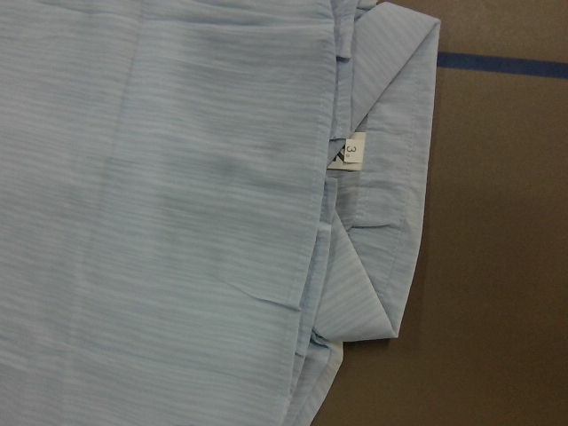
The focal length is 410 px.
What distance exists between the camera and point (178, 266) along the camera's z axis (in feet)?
0.91

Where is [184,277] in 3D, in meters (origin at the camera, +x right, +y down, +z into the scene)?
(-0.068, 0.044, 0.275)

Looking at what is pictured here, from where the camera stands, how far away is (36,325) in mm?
286

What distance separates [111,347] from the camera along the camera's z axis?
0.912 feet

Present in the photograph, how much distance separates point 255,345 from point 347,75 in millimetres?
185

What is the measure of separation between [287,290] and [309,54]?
6.17 inches

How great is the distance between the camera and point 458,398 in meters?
0.25

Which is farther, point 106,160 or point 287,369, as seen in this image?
point 106,160

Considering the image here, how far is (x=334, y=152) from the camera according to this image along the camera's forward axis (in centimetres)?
26.9

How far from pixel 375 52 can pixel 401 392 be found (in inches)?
8.44

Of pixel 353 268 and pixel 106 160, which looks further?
pixel 106 160

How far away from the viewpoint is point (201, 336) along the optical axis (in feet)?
0.89

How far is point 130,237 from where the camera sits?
28.3cm

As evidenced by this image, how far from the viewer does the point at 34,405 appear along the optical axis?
11.07 inches

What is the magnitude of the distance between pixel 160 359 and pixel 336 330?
119mm

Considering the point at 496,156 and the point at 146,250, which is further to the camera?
the point at 146,250

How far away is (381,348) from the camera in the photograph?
10.10 inches

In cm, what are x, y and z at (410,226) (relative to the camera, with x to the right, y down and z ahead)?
(7.8, 0.9, 25.7)

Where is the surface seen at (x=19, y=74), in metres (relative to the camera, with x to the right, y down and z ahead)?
(-0.199, -0.103, 0.306)

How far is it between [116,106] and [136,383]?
19.1 centimetres

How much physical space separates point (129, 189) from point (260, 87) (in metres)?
0.12
